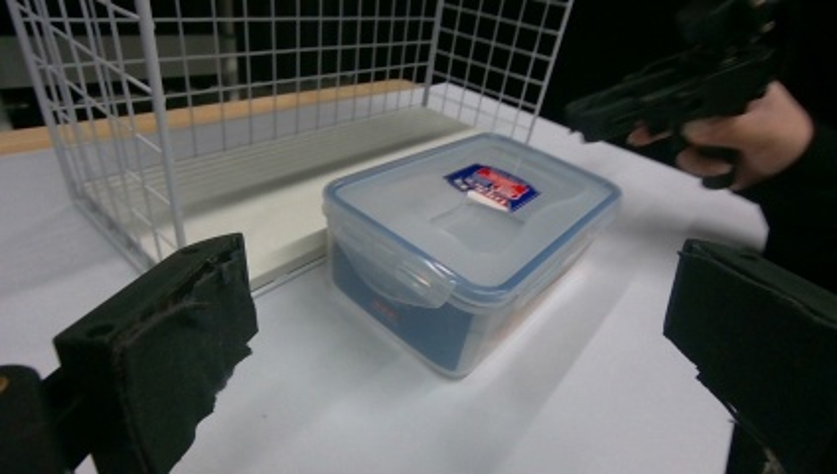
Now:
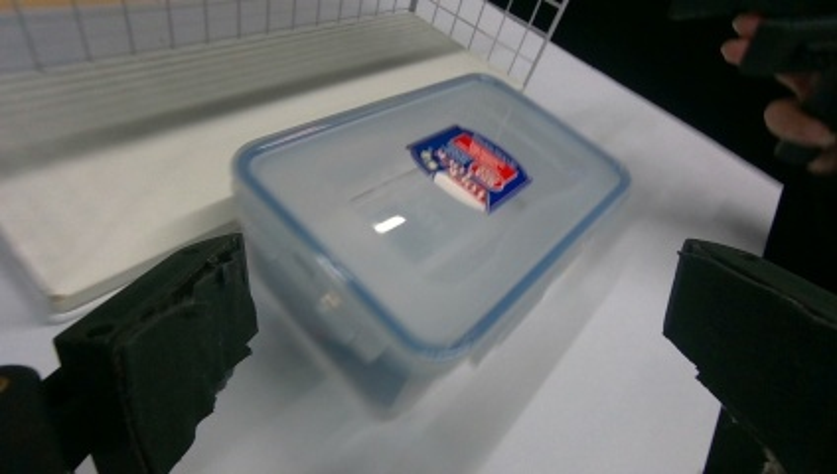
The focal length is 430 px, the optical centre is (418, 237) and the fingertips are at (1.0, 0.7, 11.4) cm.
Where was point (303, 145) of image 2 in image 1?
[369, 180]
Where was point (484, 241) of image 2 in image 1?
[511, 229]
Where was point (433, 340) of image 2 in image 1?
[484, 284]
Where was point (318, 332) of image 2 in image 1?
[389, 317]
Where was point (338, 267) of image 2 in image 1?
[408, 244]
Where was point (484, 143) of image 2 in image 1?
[500, 172]
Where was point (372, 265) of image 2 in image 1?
[432, 243]
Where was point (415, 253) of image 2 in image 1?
[462, 236]
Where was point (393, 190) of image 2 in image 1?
[439, 202]
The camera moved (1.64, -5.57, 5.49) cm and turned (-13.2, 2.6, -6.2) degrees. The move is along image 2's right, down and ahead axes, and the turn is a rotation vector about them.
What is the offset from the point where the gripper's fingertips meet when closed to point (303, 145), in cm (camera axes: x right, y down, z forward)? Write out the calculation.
Match in image 1: (369, 180)
Lens distortion: small
Without the rotation = (369, 180) rotated by (13.2, -2.6, 6.2) degrees = (358, 67)
Parallax in y = 67 - 145 = -78 px
Pixels from centre = 67 - 237 = -170 px
Depth = (focal length · move down - pixels from centre · move ahead) / parallax = (430 · (-5.57) - (-170) · 5.49) / (-78) = (-2395.1 - (-933.3)) / (-78) = -1461.8 / (-78) = 18.7 cm
Right of the camera = (x - centre x) · depth / focal length = (303 - 418) · 18.7 / 430 = -5.0 cm
Down from the camera = (y - centre y) · depth / focal length = (145 - 237) · 18.7 / 430 = -4.0 cm
From the fingertips = (right, down, depth) - fingertips = (-5.0, -4.0, 18.7) - (1.0, 0.7, 11.4) = (-6.0, -4.7, 7.3) cm
Between the fingers? no
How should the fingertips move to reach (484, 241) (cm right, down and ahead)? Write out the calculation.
Match in image 1: (511, 229)
Lens distortion: small
Without the rotation = (511, 229) rotated by (13.2, -2.6, 6.2) degrees = (499, 138)
Parallax in y = 138 - 241 = -103 px
Pixels from centre = 138 - 237 = -99 px
Depth = (focal length · move down - pixels from centre · move ahead) / parallax = (430 · (-5.57) - (-99) · 5.49) / (-103) = (-2395.1 - (-543.51)) / (-103) = -1851.59 / (-103) = 18.0 cm
Right of the camera = (x - centre x) · depth / focal length = (484 - 418) · 18.0 / 430 = 2.8 cm
Down from the camera = (y - centre y) · depth / focal length = (241 - 237) · 18.0 / 430 = 0.2 cm
From the fingertips = (right, down, depth) - fingertips = (2.8, 0.2, 18.0) - (1.0, 0.7, 11.4) = (1.8, -0.5, 6.6) cm
Between the fingers? no
